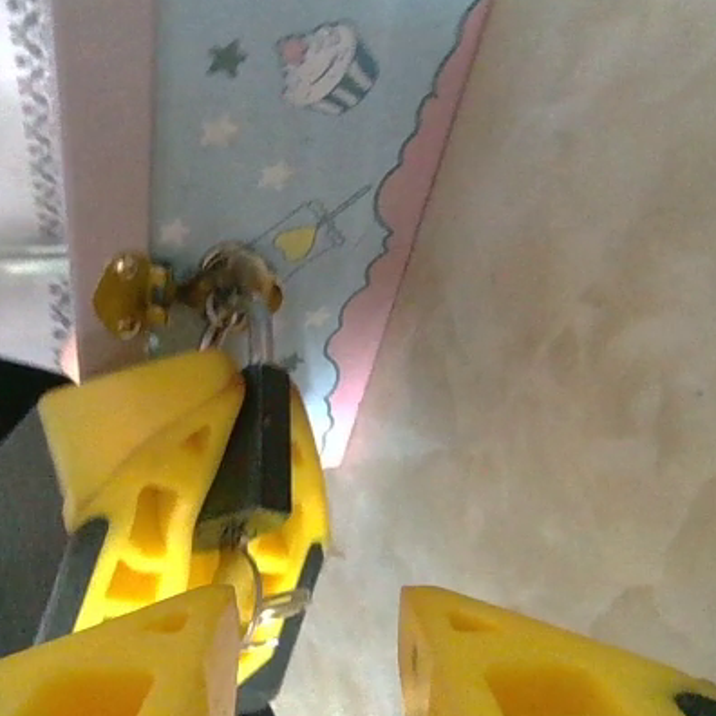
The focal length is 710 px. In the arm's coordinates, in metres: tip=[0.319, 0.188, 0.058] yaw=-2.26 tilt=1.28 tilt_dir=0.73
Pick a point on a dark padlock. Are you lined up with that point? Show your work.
Dark padlock: pixel (248, 499)
Where the gripper would land if lowered straight down: (619, 550)
Offset right in the picture ≈ -0.036 m
Offset up in the picture ≈ -0.002 m
Picture right, in the arm's axes = (cos(yaw), sin(yaw)) = (cos(-2.26), sin(-2.26)) = (-0.636, -0.772)
Picture up, in the arm's axes = (-sin(yaw), cos(yaw)) = (0.772, -0.636)
Move = offset right · picture right + offset up · picture up = -0.036 · (-0.636, -0.772) + (-0.002) · (0.772, -0.636) = (0.021, 0.029) m
New position = tip + move = (0.319, 0.188) + (0.021, 0.029) = (0.340, 0.217) m
Distance to move = √(0.021² + 0.029²) = 0.036 m
Lined up (within 0.02 m)? 0.036 ≥ 0.02, so no
